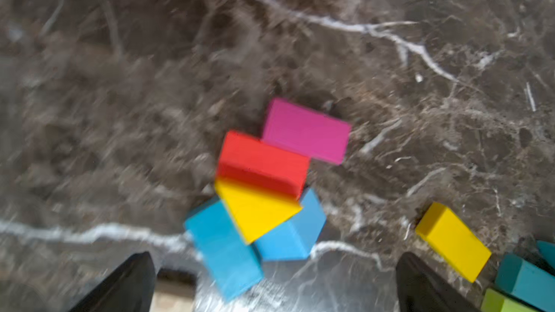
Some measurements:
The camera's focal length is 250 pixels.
Quick check: width of the magenta block located at (299, 129) in centimetres?
About 3.0 centimetres, judging by the image.

Would you mind estimating how wide the yellow block located at (442, 229) is in centimetres?
My estimate is 3.1 centimetres.

Need the magenta block located at (299, 129)'s length. Measure in centimetres.
Roughly 6.1 centimetres at its longest.

What's the straight distance from the yellow block located at (442, 229) over to the blue block located at (231, 259) in centimetres?
The distance is about 16.4 centimetres.

